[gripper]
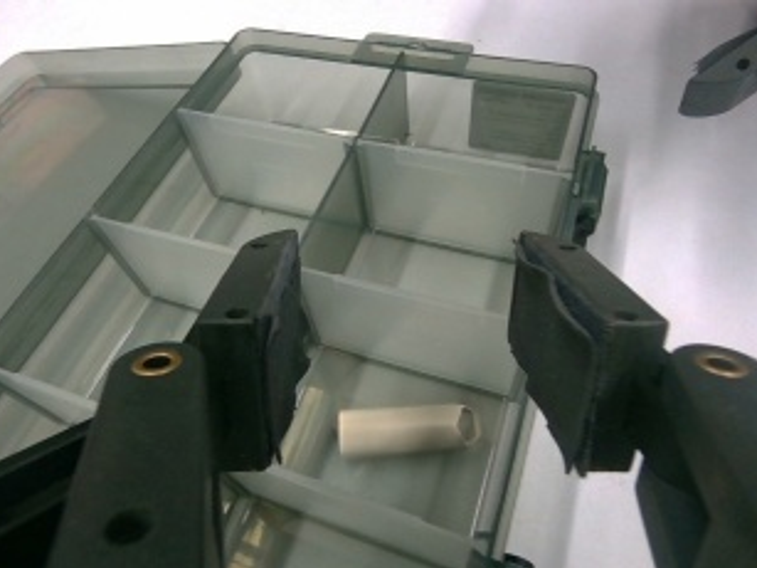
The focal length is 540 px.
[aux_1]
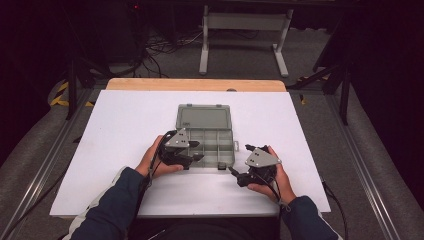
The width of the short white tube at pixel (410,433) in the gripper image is 1.3 cm.
